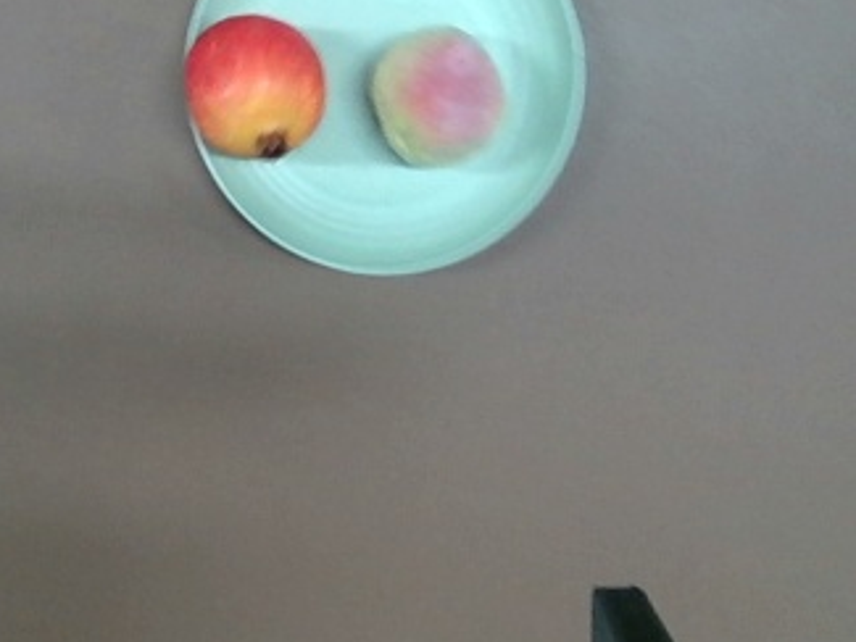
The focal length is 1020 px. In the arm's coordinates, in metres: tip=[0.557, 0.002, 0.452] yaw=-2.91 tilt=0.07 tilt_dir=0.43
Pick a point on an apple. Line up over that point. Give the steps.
Apple: pixel (251, 67)
Going straight down, the gripper lands at: (388, 239)
Error right in the image ≈ -0.064 m
Error up in the image ≈ 0.098 m
Image right, in the arm's axes = (cos(yaw), sin(yaw)) = (cos(-2.91), sin(-2.91)) = (-0.973, -0.230)
Image up, in the arm's axes = (-sin(yaw), cos(yaw)) = (0.230, -0.973)
Move = error right × image right + error up × image up = -0.064 × (-0.973, -0.230) + 0.098 × (0.230, -0.973) = (0.085, -0.081) m
Goal = tip + move = (0.557, 0.002) + (0.085, -0.081) = (0.642, -0.079) m
Distance to move = √(0.085² + (-0.081)²) = 0.117 m
Lined up to begin with (within 0.02 m)? 0.117 ≥ 0.02, so no
